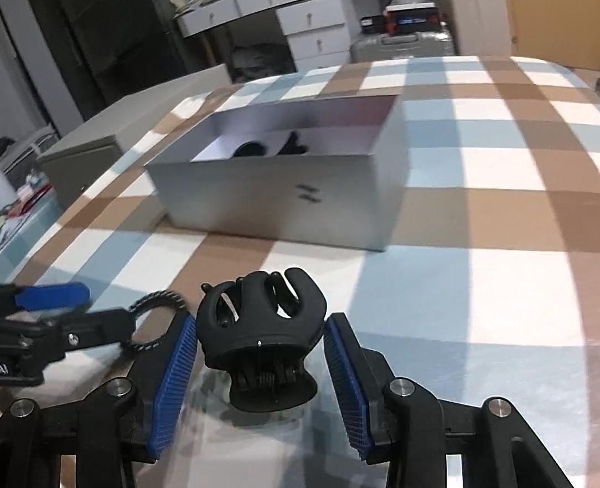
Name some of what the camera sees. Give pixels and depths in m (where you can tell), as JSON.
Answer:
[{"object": "silver box", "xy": [280, 201], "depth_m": 0.206}, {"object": "hair tie", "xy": [155, 304]}]

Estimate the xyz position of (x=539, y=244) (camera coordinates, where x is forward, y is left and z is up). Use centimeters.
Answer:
(16.8, -14.4, -0.2)

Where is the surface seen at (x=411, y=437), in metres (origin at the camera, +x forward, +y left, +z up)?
(0.061, -0.025, -0.041)

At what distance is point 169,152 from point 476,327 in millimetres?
253

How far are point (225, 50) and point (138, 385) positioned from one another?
94.12 inches

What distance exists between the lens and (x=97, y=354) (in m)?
0.19

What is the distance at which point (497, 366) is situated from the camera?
5.01 inches

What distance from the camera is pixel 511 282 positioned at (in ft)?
0.52

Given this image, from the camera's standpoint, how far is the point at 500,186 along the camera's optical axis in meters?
0.21

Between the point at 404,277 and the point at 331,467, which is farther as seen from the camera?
the point at 404,277

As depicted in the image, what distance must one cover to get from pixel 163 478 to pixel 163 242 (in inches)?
7.66

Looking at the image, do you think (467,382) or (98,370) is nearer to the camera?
(467,382)

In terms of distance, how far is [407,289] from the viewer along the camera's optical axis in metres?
0.17

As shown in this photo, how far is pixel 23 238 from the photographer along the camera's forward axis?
2.246ft

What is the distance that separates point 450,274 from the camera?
174mm

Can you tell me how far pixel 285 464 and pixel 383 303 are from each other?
93 mm

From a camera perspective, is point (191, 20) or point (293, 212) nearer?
point (293, 212)

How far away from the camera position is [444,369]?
135mm
